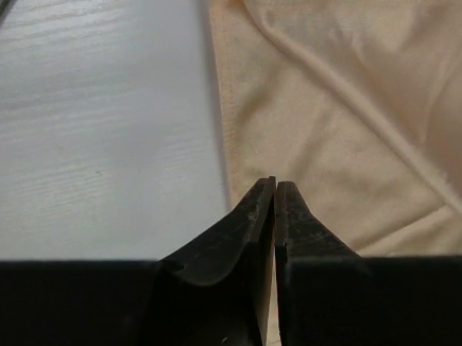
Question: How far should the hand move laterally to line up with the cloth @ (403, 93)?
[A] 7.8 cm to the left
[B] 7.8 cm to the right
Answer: B

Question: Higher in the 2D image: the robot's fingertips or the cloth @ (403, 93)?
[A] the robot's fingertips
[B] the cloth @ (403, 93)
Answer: B

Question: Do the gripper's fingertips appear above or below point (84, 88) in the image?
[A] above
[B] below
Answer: B

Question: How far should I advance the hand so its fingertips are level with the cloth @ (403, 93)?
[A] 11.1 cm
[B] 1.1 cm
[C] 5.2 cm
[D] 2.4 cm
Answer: A

